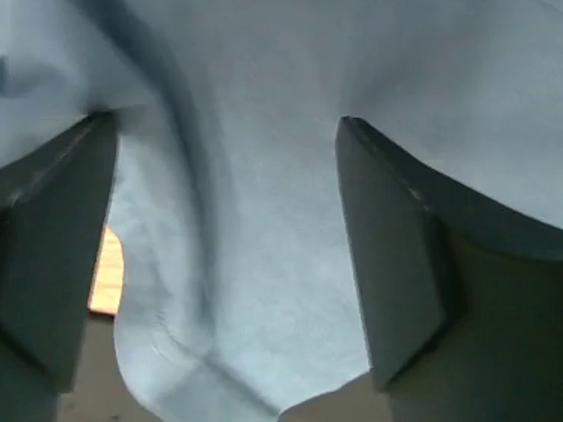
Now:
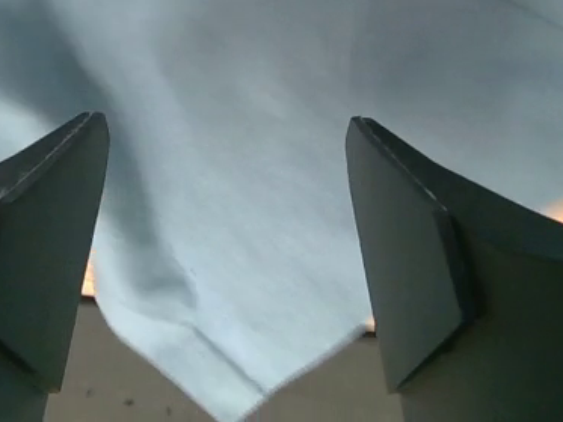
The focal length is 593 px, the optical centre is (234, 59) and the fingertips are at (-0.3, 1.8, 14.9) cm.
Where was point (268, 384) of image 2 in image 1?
[283, 406]
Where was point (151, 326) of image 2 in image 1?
[158, 363]
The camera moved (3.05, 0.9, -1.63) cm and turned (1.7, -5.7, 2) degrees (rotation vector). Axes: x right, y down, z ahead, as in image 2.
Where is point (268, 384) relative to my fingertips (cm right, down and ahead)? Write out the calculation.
Same point in image 1: (283, 406)
Lens distortion: small
With the camera's turn undone = (283, 406) rotated by (-1.7, 5.7, -2) degrees = (357, 432)
Shift in x = 357 − 268 = 89 px
Pixels from centre = 357 − 234 = 123 px
Depth = (focal length × move right − pixels from centre × move ahead) ÷ shift = (593 × 3.05 − 123 × (-1.63)) ÷ 89 = (1808.65 − (-200.49)) ÷ 89 = 2009.14 ÷ 89 = 22.6 cm
Right of the camera = (x − centre x) × depth ÷ focal length = (268 − 234) × 22.6 ÷ 593 = 1.3 cm
Down from the camera = (y − centre y) × depth ÷ focal length = (384 − 59) × 22.6 ÷ 593 = 12.4 cm
Offset = (right, down, depth) − fingertips = (1.3, 12.4, 22.6) − (-0.3, 1.8, 14.9) = (1.6, 10.6, 7.7) cm
Between the fingers? no
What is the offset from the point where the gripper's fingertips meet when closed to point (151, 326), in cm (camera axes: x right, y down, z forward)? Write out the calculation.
Same point in image 1: (158, 363)
Lens distortion: small
With the camera's turn undone = (158, 363) rotated by (-1.7, 5.7, -2) degrees = (228, 385)
Shift in x = 228 − 151 = 77 px
Pixels from centre = 228 − 234 = -6 px
Depth = (focal length × move right − pixels from centre × move ahead) ÷ shift = (593 × 3.05 − (-6) × (-1.63)) ÷ 77 = (1808.65 − 9.78) ÷ 77 = 1798.87 ÷ 77 = 23.4 cm
Right of the camera = (x − centre x) × depth ÷ focal length = (151 − 234) × 23.4 ÷ 593 = -3.3 cm
Down from the camera = (y − centre y) × depth ÷ focal length = (326 − 59) × 23.4 ÷ 593 = 10.5 cm
Offset = (right, down, depth) − fingertips = (-3.3, 10.5, 23.4) − (-0.3, 1.8, 14.9) = (-3.0, 8.7, 8.5) cm
Between the fingers? no
